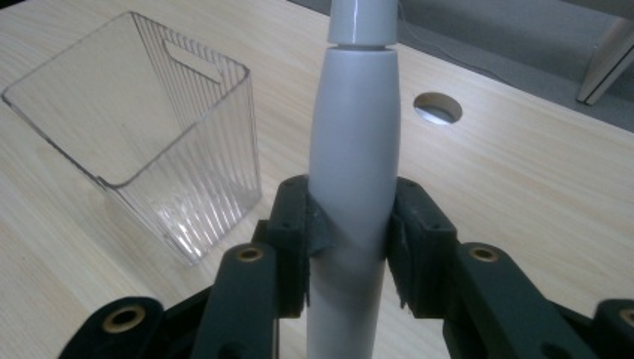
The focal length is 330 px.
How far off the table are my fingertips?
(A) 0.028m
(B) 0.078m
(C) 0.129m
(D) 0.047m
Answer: (C)
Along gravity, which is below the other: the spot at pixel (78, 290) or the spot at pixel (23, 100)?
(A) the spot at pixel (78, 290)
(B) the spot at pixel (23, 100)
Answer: (A)
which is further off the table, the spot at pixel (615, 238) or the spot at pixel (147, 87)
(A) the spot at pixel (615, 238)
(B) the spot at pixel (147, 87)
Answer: (B)
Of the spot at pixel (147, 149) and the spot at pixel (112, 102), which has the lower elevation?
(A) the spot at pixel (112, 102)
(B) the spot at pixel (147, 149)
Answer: (B)
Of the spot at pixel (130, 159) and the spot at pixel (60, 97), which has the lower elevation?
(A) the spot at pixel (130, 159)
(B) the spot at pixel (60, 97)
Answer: (A)
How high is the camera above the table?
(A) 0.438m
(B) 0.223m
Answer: (B)
